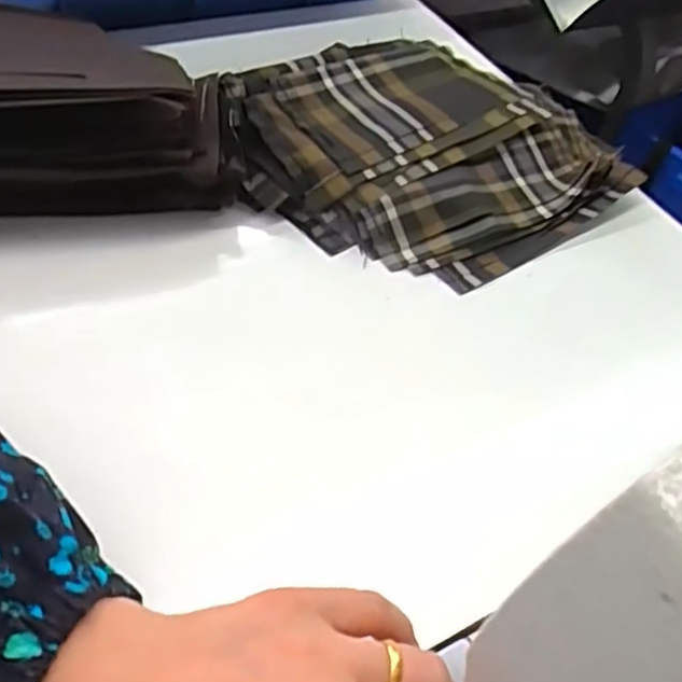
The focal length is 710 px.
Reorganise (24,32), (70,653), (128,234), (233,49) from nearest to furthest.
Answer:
(70,653) < (128,234) < (24,32) < (233,49)

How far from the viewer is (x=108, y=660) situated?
219mm

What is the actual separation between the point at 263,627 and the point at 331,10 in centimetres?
56.5

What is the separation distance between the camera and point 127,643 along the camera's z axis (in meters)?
0.224

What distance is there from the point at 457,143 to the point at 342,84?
0.090 m

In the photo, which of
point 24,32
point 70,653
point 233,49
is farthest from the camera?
point 233,49

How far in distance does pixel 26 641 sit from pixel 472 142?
39.5cm

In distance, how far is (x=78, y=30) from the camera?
1.620 feet

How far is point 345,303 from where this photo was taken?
0.425 metres

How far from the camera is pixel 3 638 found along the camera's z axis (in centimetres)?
21.3

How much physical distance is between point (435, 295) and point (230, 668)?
0.264m

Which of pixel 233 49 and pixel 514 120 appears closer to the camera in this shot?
pixel 514 120

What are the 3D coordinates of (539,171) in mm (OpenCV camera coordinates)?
(140, -119, 501)

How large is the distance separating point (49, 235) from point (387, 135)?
22.2 cm

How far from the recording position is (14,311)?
15.48 inches

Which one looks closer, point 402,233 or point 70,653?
point 70,653

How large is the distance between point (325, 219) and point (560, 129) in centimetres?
20.1

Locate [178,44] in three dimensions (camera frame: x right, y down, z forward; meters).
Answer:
(-0.131, -0.239, 0.573)

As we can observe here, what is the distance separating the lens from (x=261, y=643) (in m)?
0.225

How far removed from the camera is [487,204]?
46.3 cm

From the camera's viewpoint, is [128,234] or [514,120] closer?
[128,234]

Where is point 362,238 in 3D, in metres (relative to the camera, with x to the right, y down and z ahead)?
(0.013, -0.064, 0.442)

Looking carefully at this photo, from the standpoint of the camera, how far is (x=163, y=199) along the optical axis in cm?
42.6
